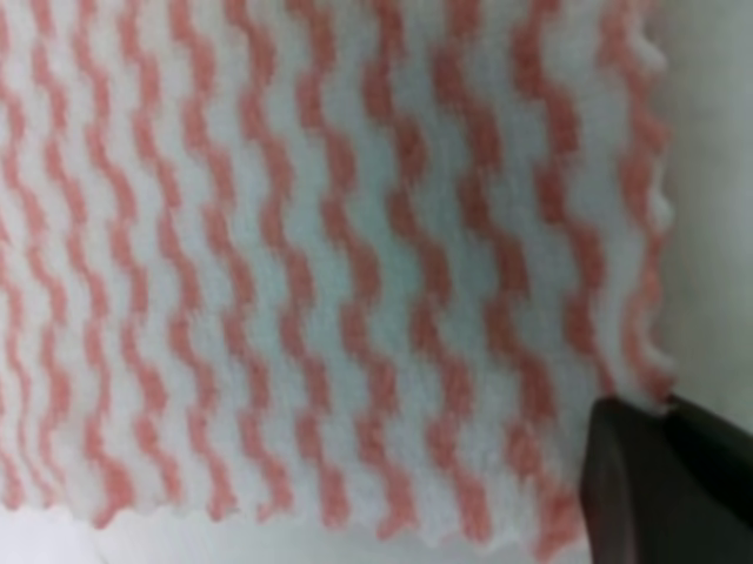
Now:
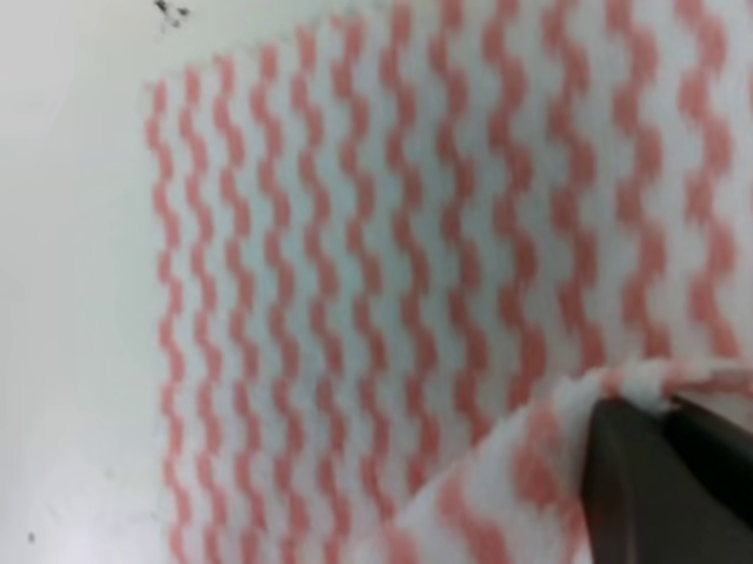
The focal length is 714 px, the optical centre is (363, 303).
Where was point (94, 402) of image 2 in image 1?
out of view
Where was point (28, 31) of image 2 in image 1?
out of view
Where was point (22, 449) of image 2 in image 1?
out of view
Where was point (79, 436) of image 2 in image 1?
out of view
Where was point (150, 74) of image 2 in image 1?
out of view
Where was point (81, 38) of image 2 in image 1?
out of view
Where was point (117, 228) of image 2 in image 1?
out of view
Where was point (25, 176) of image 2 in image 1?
out of view
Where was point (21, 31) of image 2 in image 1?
out of view
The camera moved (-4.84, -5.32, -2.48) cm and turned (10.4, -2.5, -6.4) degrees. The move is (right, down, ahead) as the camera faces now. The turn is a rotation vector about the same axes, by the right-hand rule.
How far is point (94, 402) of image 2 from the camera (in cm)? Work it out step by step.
Same point in image 1: out of view, so can't triangulate
Estimated depth ≈ 24.4 cm
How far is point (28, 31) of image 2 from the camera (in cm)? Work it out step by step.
Same point in image 1: out of view, so can't triangulate
Estimated depth ≈ 26.4 cm
